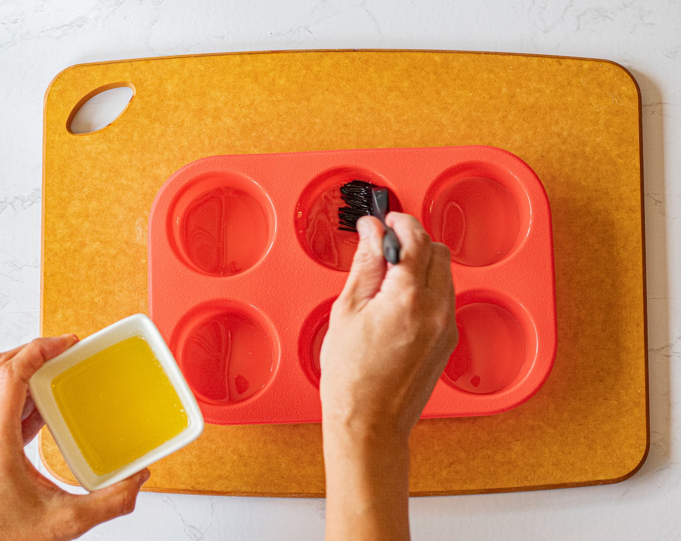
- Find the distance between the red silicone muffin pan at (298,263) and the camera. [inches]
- 19.1 inches
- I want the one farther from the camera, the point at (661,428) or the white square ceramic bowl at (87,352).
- the point at (661,428)
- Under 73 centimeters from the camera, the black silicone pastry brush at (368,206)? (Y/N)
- Y
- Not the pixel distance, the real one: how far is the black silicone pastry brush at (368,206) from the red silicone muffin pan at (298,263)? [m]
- 0.059 meters
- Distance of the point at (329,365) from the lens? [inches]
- 16.4 inches
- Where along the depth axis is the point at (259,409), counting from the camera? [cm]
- 48.4 centimeters
